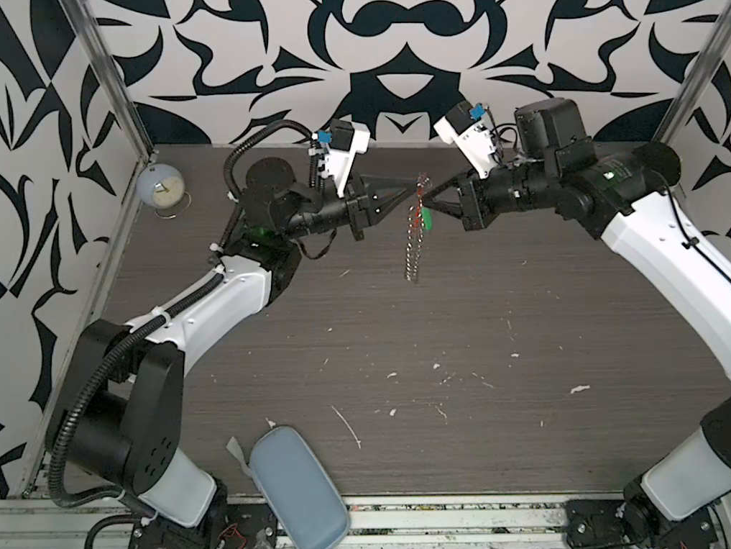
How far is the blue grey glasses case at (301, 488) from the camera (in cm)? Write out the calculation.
Edges: (275, 502), (327, 475)
Actual size ≈ 7.8 cm
Size in the image = √((327 − 275)² + (502 − 475)²) = 59 px
Focal length ≈ 540 px
Depth = focal length × actual size / size in the image = 540 × 7.8 / 59 = 71.4 cm
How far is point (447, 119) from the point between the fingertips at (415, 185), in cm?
11.4
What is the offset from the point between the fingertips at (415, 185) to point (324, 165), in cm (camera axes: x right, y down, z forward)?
-11.8, -2.4, -5.0
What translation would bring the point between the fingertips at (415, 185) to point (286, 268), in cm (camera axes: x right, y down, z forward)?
-16.2, 10.3, -7.5
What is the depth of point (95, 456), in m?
0.445
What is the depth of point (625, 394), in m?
0.884
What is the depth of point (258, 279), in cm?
61.7
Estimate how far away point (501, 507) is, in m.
0.785
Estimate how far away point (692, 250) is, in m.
0.494
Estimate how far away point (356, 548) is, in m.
0.744
